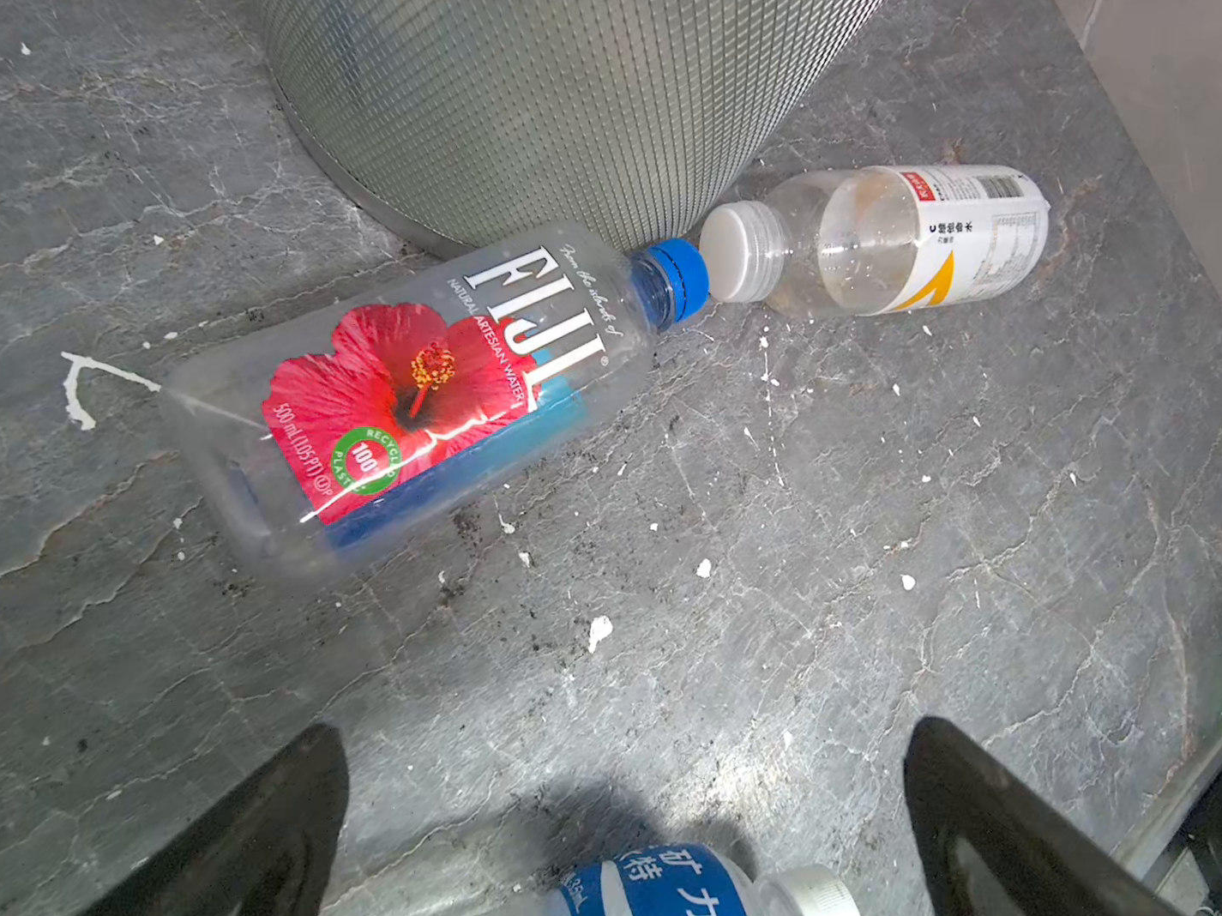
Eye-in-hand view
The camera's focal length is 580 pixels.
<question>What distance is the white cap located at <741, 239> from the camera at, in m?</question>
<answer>about 0.242 m</answer>
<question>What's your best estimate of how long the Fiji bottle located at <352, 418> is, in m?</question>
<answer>about 0.175 m</answer>
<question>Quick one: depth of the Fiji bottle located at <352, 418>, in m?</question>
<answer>about 0.145 m</answer>
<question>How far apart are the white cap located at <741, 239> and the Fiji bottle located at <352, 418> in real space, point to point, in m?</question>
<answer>about 0.169 m</answer>
